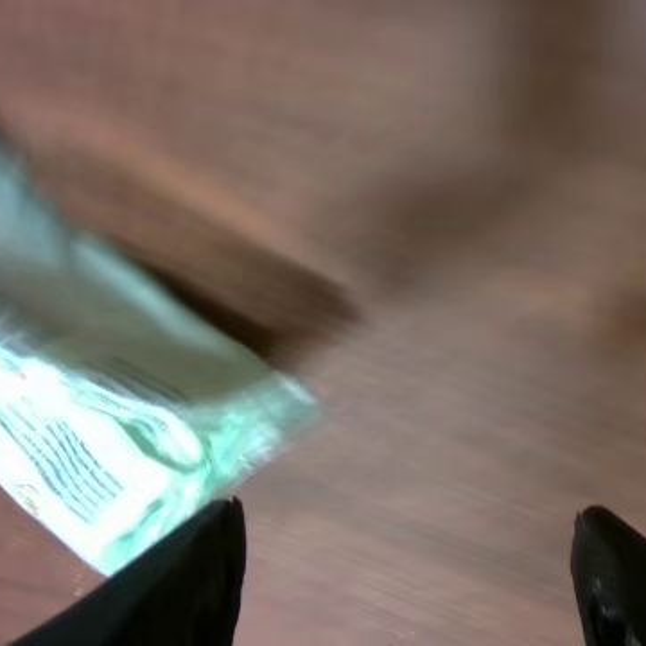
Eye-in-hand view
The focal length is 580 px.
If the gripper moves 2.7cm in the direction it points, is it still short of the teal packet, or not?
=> yes
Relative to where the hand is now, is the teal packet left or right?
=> left
